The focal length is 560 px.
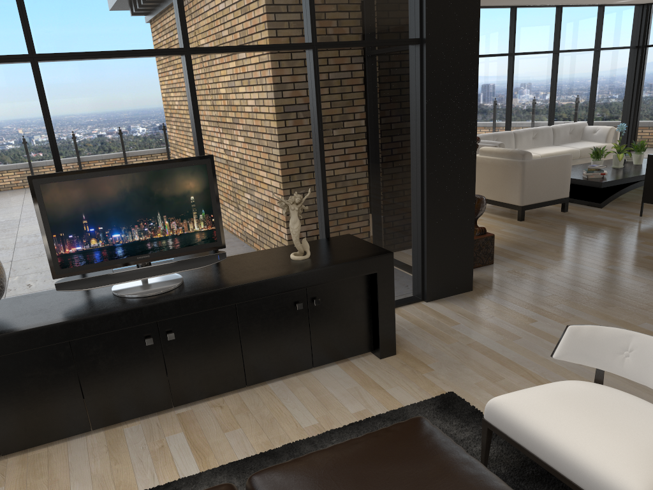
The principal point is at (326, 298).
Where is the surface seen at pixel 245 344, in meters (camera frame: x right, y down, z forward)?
(-0.50, 0.28, 3.47)

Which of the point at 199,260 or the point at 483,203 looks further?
the point at 483,203

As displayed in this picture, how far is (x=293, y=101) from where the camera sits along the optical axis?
152 inches

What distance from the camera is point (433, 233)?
4.59m

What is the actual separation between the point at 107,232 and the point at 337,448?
6.06 ft

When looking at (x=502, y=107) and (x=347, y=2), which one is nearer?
(x=347, y=2)

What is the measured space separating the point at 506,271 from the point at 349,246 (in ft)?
7.20

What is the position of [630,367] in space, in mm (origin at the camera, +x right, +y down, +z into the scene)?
(1340, 301, 2482)

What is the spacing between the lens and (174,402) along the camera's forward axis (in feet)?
11.1

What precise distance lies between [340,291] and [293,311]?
0.34 metres

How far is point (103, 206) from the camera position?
309cm

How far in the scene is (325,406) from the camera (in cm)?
335

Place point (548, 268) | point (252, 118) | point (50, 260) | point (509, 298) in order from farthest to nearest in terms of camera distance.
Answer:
point (548, 268), point (509, 298), point (252, 118), point (50, 260)

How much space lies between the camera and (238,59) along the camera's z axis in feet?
11.9

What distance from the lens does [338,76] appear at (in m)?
3.95

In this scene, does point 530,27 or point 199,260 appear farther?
point 530,27

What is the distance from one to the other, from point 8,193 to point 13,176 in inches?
4.1

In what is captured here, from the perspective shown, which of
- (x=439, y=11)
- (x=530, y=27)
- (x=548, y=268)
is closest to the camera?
(x=439, y=11)

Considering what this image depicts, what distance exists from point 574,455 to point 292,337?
1.91 m

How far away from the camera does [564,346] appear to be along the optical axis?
260 centimetres

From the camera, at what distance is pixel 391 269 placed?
368 centimetres

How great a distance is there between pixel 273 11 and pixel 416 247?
2.08 m

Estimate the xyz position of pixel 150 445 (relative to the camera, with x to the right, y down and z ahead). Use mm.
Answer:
(-970, 803, 3096)
